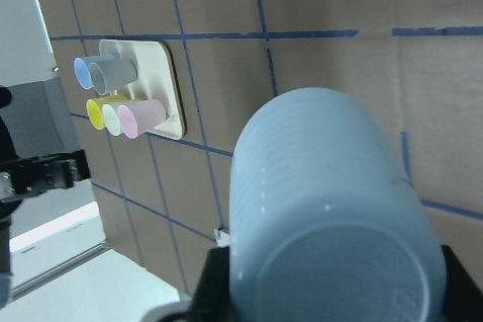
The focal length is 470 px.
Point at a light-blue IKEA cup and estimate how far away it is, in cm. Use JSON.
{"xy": [337, 261], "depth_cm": 11.6}
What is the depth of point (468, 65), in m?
0.548
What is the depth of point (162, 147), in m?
1.131
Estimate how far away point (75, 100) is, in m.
1.422
